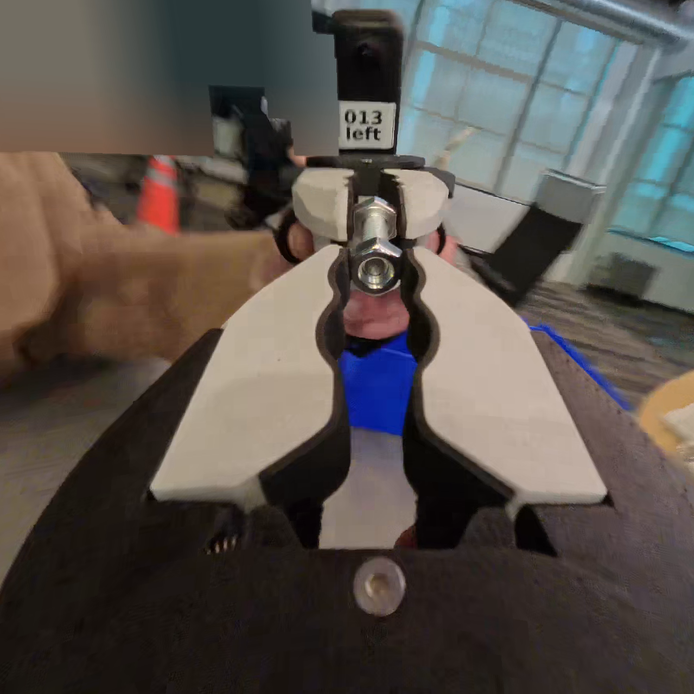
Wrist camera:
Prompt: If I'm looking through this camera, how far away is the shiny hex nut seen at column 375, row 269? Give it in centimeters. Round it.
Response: Somewhere near 14 cm.

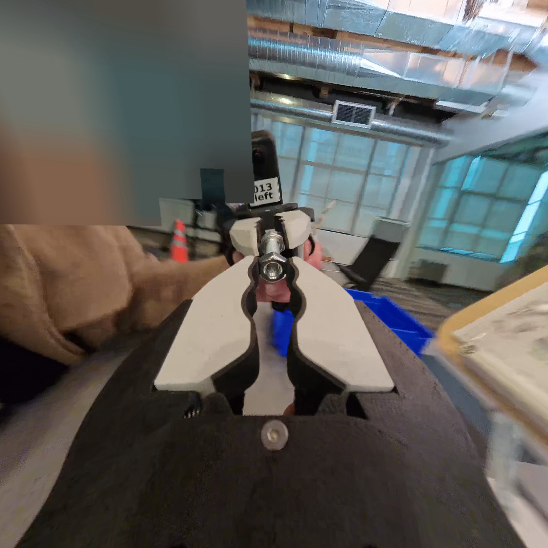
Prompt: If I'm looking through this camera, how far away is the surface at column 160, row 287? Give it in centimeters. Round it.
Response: Somewhere near 37 cm.

